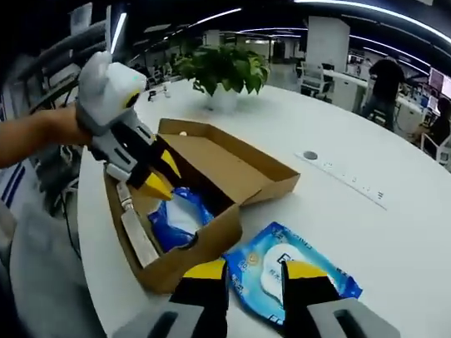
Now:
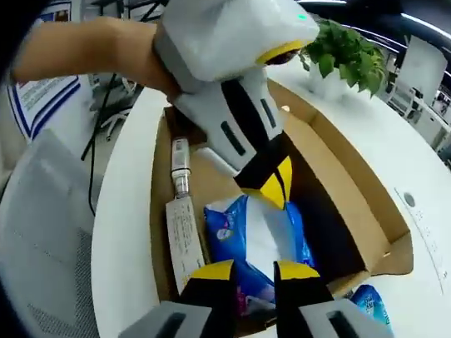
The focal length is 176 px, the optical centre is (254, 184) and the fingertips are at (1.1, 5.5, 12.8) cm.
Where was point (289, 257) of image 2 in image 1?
[197, 219]
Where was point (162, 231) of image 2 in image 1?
[125, 236]
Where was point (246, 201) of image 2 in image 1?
[165, 203]
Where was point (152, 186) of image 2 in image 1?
[112, 214]
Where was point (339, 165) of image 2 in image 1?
[230, 154]
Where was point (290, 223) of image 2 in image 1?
[189, 200]
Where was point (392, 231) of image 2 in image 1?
[278, 176]
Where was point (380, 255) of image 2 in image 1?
[254, 192]
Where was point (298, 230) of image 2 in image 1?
[196, 202]
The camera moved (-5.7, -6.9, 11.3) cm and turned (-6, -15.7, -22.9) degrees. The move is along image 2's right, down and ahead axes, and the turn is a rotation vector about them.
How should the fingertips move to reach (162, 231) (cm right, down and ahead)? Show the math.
In image 1: (125, 236)
Lens distortion: too large to triangulate
Estimated depth ≈ 13.7 cm
Right of the camera ≈ -8.2 cm
Down from the camera ≈ 4.1 cm
Offset = (right, down, depth) - fingertips = (-8.2, 4.1, 13.7) - (1.1, 5.5, 12.8) = (-9.3, -1.4, 0.9) cm
Between the fingers? no
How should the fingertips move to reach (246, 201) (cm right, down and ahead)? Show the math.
In image 1: (165, 203)
Lens distortion: too large to triangulate
Estimated depth ≈ 14.3 cm
Right of the camera = (x - centre x) * depth / focal length = (246 - 254) * 14.3 / 176 = -0.7 cm
Down from the camera = (y - centre y) * depth / focal length = (201 - 184) * 14.3 / 176 = 1.4 cm
Offset = (right, down, depth) - fingertips = (-0.7, 1.4, 14.3) - (1.1, 5.5, 12.8) = (-1.8, -4.1, 1.5) cm
Between the fingers? no
